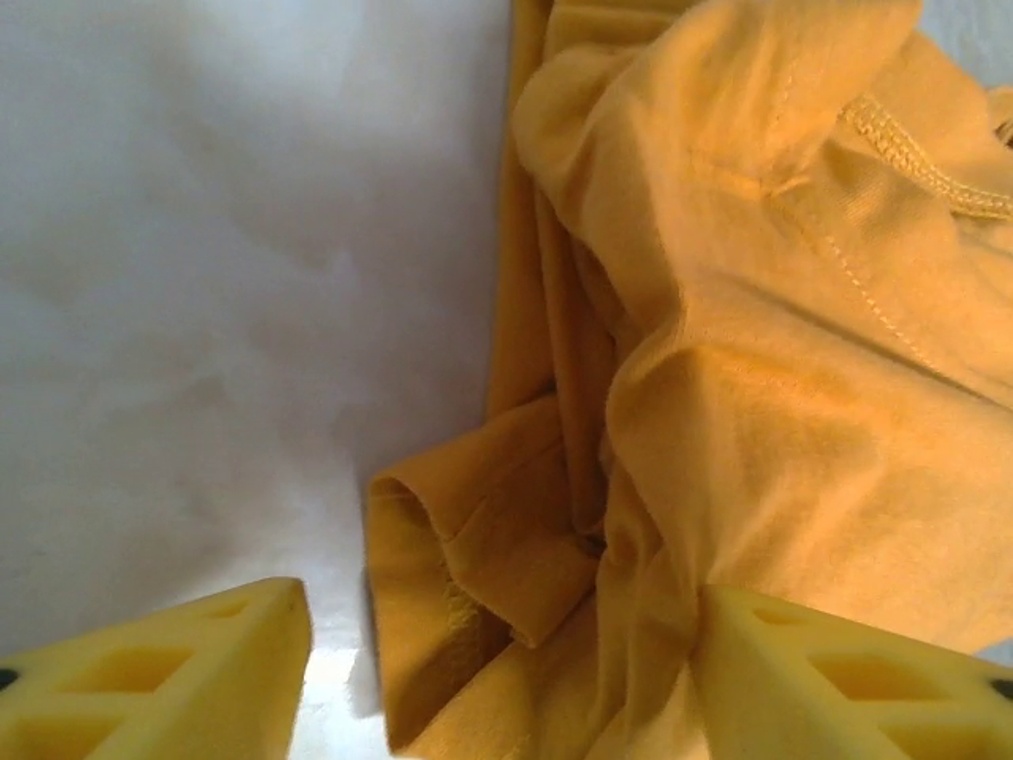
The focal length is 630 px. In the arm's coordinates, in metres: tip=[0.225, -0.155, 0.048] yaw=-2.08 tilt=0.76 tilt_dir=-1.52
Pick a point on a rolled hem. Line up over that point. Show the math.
Rolled hem: pixel (459, 554)
Spot straight below the gripper: (411, 563)
Gap right in the picture ≈ 0.004 m
Gap up in the picture ≈ 0.003 m
Picture right, in the arm's axes = (cos(yaw), sin(yaw)) = (cos(-2.08), sin(-2.08)) = (-0.487, -0.873)
Picture up, in the arm's axes = (-sin(yaw), cos(yaw)) = (0.873, -0.487)
Move = gap right · picture right + gap up · picture up = 0.004 · (-0.487, -0.873) + 0.003 · (0.873, -0.487) = (0.001, -0.005) m
New position = tip + move = (0.225, -0.155) + (0.001, -0.005) = (0.226, -0.160) m
Length of the move = √(0.001² + (-0.005)²) = 0.005 m
Lined up to begin with (within 0.02 m)? 0.005 < 0.02, so yes
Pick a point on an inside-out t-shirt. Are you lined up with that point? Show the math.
Inside-out t-shirt: pixel (760, 364)
Spot straight below the gripper: (411, 563)
Gap right in the picture ≈ 0.036 m
Gap up in the picture ≈ 0.037 m
Picture right, in the arm's axes = (cos(yaw), sin(yaw)) = (cos(-2.08), sin(-2.08)) = (-0.487, -0.873)
Picture up, in the arm's axes = (-sin(yaw), cos(yaw)) = (0.873, -0.487)
Move = gap right · picture right + gap up · picture up = 0.036 · (-0.487, -0.873) + 0.037 · (0.873, -0.487) = (0.015, -0.049) m
New position = tip + move = (0.225, -0.155) + (0.015, -0.049) = (0.240, -0.204) m
Length of the move = √(0.015² + (-0.049)²) = 0.051 m
Lined up (within 0.02 m)? 0.051 ≥ 0.02, so no
